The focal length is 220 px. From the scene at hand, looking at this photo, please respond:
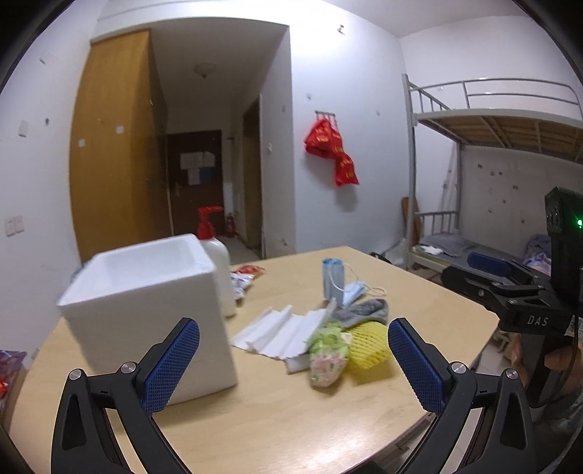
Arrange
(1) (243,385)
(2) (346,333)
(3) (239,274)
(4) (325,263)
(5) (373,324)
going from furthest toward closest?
(3) (239,274) → (4) (325,263) → (5) (373,324) → (2) (346,333) → (1) (243,385)

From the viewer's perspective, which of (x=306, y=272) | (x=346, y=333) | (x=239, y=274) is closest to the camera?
(x=346, y=333)

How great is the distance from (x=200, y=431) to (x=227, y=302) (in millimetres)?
242

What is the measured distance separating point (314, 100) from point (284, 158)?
0.59 metres

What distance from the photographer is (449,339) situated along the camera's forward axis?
290 millimetres

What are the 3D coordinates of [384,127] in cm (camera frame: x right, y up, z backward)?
(95.8, 132.6, -194.7)

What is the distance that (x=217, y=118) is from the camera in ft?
11.36

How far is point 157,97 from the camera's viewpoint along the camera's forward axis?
1.96 metres

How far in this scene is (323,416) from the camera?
200mm

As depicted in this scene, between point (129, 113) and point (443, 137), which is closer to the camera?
point (129, 113)

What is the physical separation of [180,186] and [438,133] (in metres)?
4.03

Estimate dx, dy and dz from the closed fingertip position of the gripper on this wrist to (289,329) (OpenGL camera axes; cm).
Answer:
(-0.5, -9.0, -22.7)

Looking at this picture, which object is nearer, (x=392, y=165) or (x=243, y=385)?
(x=243, y=385)

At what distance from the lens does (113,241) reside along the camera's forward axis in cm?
131.1

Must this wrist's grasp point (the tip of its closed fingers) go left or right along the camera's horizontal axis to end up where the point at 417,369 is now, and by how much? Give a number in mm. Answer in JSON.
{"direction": "right", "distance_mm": 51}

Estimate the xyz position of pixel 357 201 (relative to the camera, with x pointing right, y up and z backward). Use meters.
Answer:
(0.613, 0.500, -2.031)

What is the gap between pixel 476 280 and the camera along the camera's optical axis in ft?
0.41

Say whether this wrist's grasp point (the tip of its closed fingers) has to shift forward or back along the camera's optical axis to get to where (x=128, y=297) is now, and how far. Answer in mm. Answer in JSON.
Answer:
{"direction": "forward", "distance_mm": 24}

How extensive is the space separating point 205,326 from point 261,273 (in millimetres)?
382

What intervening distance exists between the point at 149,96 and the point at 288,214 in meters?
1.95

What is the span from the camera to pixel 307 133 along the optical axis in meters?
1.64

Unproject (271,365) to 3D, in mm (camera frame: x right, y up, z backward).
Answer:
(-29, -155, -283)

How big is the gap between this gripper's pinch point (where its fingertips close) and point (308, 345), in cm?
15.9

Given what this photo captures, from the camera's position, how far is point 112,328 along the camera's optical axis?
0.15 m

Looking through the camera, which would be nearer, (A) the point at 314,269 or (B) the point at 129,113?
(A) the point at 314,269

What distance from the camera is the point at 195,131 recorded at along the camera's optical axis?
3.38 meters

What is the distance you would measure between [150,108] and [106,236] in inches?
59.24
